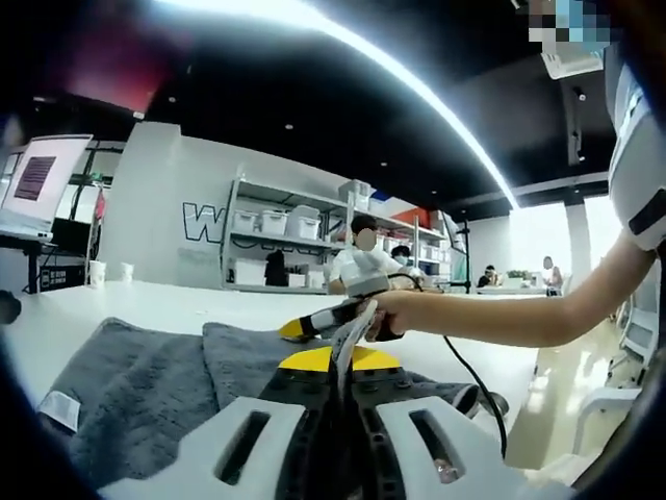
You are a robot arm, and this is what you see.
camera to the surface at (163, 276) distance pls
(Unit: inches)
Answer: Approx. 79 inches.
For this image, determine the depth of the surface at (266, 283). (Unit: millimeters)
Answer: Approx. 2494 millimeters.
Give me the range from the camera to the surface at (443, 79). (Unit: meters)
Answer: Approx. 1.59 meters.
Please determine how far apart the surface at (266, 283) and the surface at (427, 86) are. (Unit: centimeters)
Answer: Approx. 275 centimeters.
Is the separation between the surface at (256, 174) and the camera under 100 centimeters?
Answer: No.
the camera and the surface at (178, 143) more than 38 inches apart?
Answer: Yes.
